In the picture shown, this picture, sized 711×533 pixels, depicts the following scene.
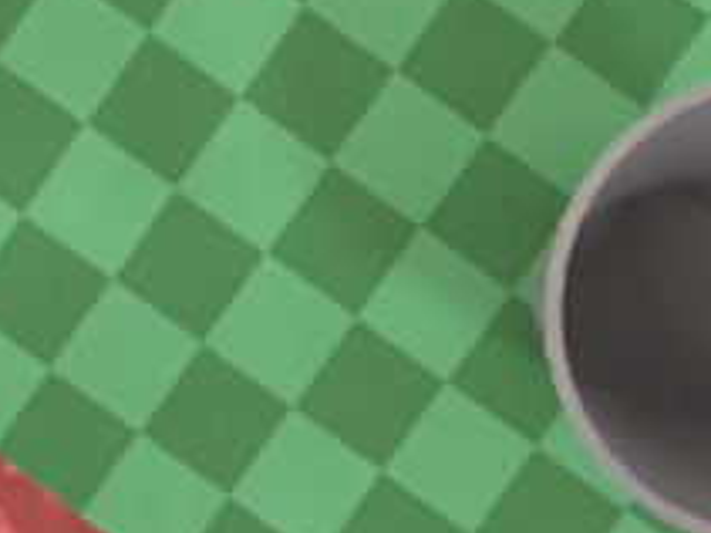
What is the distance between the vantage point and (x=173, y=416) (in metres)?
0.329

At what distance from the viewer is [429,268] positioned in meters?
0.328

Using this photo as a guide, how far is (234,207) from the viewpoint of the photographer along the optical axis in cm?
32.9

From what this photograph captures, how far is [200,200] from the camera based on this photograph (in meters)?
0.329

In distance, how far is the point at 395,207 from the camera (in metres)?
0.328

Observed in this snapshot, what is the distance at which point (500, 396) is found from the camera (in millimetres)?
328

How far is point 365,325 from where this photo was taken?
32.8 cm

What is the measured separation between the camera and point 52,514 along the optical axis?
331 millimetres

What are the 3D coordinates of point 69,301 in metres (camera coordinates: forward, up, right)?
(0.329, -0.010, -0.079)

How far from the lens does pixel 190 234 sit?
32.9cm
